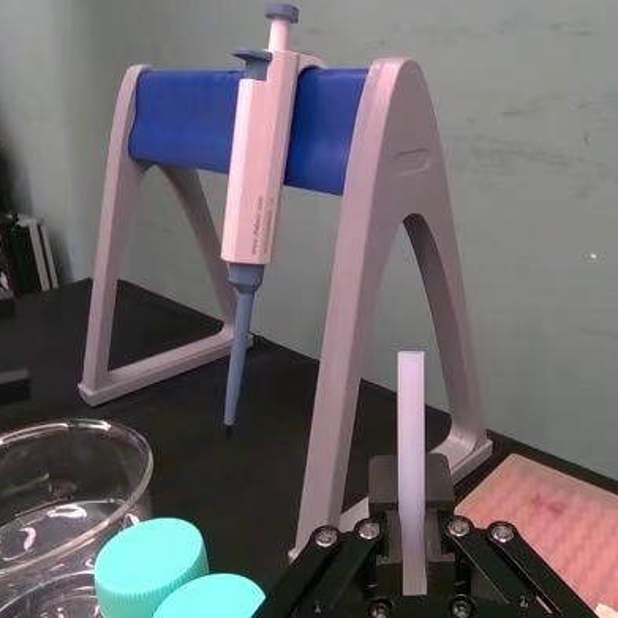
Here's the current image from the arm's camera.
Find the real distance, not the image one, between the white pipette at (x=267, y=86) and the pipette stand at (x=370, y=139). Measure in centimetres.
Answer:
7.2
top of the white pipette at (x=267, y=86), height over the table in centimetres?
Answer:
27.6
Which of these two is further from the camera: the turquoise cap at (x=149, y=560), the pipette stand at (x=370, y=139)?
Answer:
pipette stand
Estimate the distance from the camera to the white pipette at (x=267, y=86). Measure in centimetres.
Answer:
33.5
